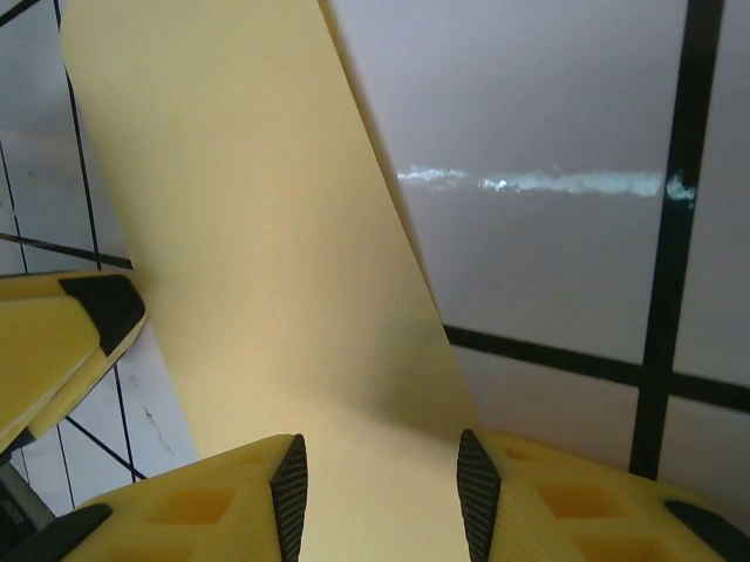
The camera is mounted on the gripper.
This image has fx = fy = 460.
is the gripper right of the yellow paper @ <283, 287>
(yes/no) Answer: Yes.
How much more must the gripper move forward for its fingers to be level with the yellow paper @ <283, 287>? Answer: 39 millimetres.
